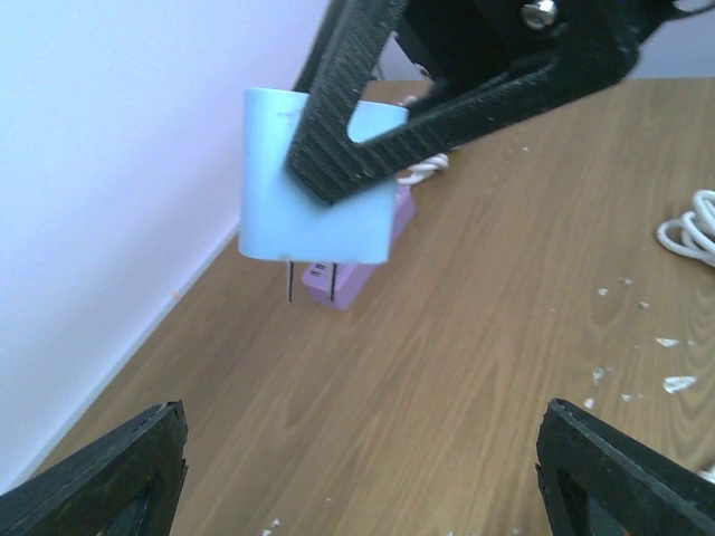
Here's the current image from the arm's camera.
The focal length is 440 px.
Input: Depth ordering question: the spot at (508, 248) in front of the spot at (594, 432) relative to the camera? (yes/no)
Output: no
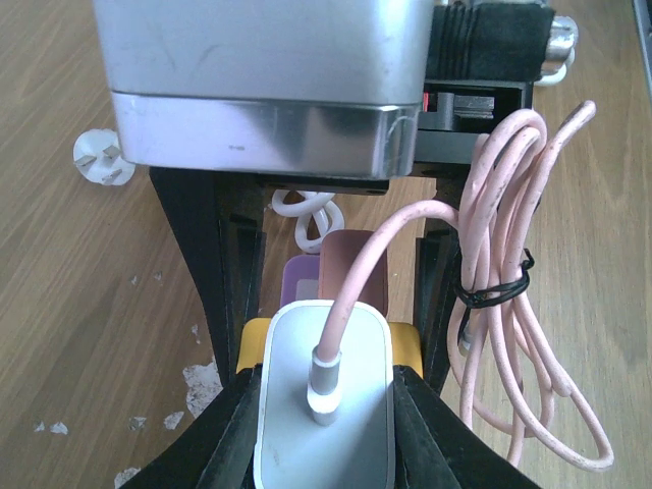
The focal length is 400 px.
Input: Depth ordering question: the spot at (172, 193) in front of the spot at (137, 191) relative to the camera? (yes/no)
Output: yes
